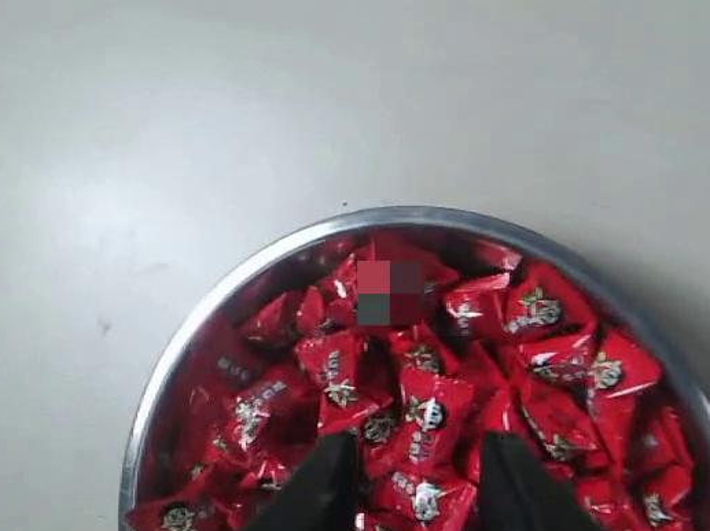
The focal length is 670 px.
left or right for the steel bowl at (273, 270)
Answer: left
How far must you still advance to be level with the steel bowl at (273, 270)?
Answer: about 6.3 inches
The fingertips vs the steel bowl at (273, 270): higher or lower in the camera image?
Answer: lower
